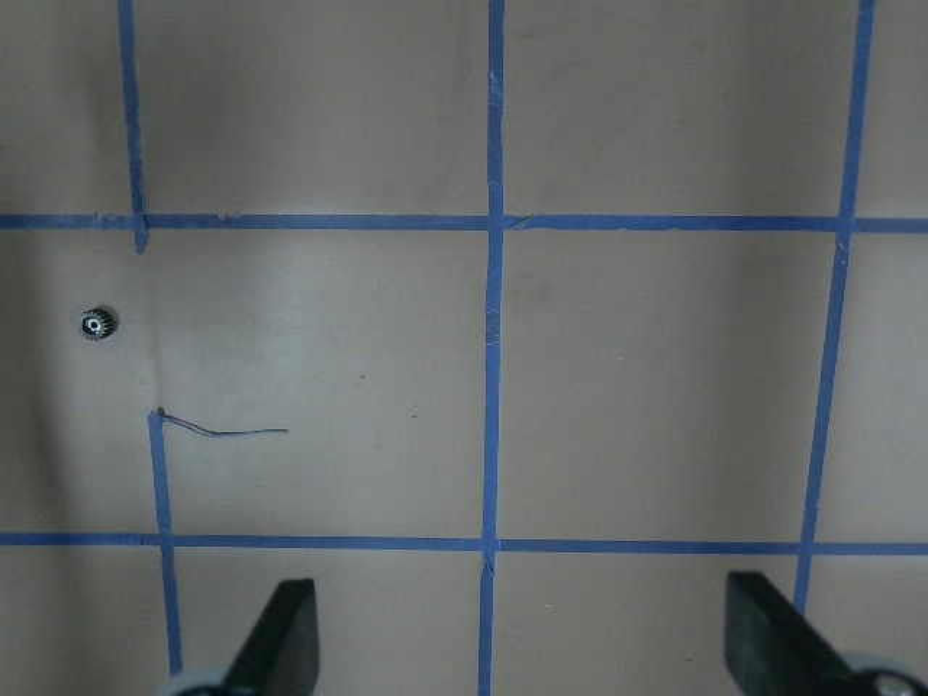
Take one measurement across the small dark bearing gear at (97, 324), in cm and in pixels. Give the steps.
Physical span ~ 2.5 cm
Edge pixels: (80, 324), (116, 324)
Apparent span = 116 - 80 = 36 px
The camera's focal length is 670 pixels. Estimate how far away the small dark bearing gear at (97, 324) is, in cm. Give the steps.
Depth = focal length * physical span / apparent span = 670 * 2.5 / 36 = 46.5 cm
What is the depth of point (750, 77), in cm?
44.3
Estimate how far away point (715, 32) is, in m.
0.438
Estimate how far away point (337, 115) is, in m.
0.450
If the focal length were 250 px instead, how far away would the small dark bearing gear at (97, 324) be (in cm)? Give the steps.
Depth = focal length * physical span / apparent span = 250 * 2.5 / 36 = 17.4 cm
